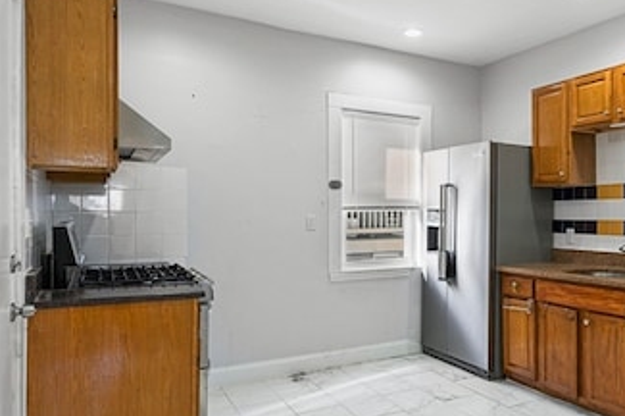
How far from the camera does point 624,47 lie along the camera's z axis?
360cm

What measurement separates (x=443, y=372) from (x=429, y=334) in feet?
1.67

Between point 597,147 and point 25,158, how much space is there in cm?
361

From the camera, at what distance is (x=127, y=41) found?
160 inches

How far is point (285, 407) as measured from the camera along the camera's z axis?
365 cm

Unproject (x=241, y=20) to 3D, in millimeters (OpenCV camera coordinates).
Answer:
(-480, -1397, 4333)

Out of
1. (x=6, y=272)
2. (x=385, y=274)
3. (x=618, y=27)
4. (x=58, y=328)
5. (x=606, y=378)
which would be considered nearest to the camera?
(x=6, y=272)

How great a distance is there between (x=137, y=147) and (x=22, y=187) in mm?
804

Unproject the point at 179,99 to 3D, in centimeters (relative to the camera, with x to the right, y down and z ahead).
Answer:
(-88, -76, 415)

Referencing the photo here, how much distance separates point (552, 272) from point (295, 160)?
7.07ft

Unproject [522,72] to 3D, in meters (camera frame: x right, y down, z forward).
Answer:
(1.89, -1.22, 4.65)

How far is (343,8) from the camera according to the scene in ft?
13.0

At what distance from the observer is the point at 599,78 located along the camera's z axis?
3536 mm

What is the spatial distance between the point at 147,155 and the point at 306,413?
73.3 inches

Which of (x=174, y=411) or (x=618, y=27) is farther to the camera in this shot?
(x=618, y=27)

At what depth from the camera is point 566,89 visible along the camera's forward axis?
12.5ft

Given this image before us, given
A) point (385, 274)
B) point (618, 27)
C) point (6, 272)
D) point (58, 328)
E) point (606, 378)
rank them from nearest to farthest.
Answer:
point (6, 272), point (58, 328), point (606, 378), point (618, 27), point (385, 274)

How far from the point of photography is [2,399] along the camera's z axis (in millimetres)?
1983

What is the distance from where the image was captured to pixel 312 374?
4.34m

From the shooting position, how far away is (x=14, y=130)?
2275 millimetres

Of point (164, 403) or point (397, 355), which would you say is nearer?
point (164, 403)

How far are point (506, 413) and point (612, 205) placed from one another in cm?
173

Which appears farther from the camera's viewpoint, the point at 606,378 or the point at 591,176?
the point at 591,176
